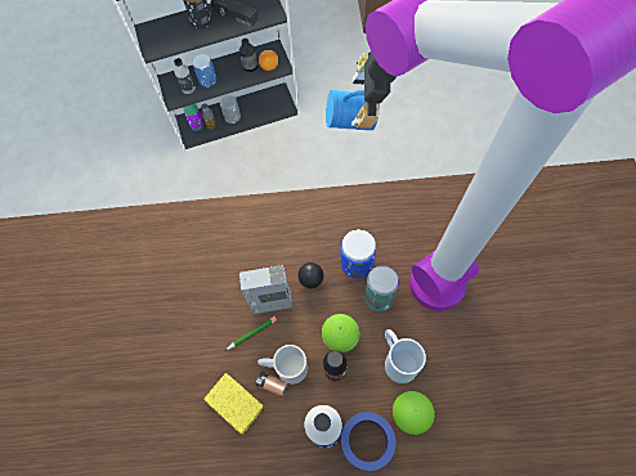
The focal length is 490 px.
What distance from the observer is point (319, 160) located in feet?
6.980

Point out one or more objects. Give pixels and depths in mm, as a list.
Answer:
- jar (358,254): 1066 mm
- mug (289,363): 1079 mm
- can (381,288): 1021 mm

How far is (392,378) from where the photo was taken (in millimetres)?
1054

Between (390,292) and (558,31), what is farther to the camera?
(390,292)

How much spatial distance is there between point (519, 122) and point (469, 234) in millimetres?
278

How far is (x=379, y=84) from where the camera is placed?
818 mm

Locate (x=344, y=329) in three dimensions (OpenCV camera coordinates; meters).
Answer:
(0.055, 0.192, 1.035)

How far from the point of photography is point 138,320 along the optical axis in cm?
113.5

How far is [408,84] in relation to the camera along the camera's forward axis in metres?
2.286

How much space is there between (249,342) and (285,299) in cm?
13.5

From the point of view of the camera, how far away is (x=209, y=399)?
1.025m

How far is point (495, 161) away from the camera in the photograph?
0.646 metres

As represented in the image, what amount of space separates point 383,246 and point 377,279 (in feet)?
0.593

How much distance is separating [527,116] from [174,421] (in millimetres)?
892

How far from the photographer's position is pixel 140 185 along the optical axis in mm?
2106

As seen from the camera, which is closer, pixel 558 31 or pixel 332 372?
pixel 558 31

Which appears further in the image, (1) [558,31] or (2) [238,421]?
(2) [238,421]

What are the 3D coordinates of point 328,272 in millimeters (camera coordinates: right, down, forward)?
(26, 81, 1171)
